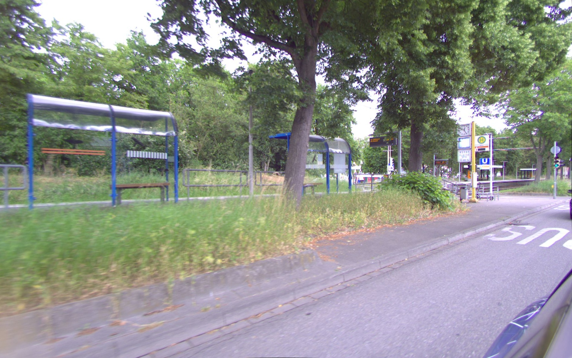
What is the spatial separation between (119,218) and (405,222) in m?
7.69

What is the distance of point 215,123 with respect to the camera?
77.3ft

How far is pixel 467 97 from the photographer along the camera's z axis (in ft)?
34.7

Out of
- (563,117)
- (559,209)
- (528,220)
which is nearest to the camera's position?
(528,220)

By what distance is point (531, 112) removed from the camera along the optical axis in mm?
28578

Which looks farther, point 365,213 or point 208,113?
point 208,113

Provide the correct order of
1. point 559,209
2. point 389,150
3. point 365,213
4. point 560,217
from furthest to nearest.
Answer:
point 389,150, point 559,209, point 560,217, point 365,213

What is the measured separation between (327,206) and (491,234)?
175 inches

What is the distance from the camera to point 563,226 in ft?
29.8

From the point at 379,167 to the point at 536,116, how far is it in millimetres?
19358

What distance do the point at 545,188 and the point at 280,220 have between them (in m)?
31.4

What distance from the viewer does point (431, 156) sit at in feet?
160

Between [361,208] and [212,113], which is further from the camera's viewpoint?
[212,113]

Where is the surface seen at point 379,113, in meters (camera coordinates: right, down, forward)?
(4.13, -2.52, 12.54)

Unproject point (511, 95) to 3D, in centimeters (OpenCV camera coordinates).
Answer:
(2160, -729, 2786)

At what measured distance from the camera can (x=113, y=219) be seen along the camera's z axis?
4.45 meters

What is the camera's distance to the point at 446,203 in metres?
11.6

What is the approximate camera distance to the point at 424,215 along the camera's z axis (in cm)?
1028

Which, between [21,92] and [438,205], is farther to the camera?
[21,92]

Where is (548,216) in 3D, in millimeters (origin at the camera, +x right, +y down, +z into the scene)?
(10535, 1550, 11697)

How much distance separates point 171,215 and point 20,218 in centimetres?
222

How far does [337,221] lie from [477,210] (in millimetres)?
8427

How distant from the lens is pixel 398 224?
8.61 m
